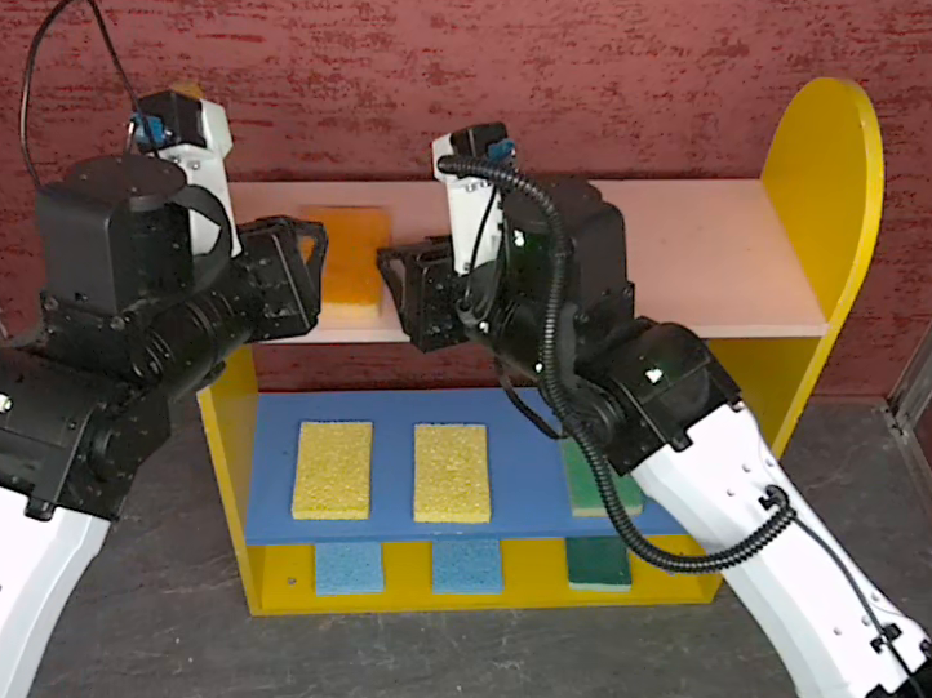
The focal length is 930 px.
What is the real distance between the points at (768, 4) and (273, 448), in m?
0.64
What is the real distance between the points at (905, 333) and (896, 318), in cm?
3.4
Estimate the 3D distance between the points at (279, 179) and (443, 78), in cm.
20.2
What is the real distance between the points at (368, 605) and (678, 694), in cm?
34.0
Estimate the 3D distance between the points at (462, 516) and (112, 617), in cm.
40.5
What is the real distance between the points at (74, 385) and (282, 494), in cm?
52.3
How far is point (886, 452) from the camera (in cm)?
120.1
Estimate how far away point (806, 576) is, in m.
0.52
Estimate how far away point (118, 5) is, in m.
0.88
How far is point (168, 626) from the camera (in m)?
1.02
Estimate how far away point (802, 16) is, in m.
0.89
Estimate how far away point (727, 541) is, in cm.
54.9
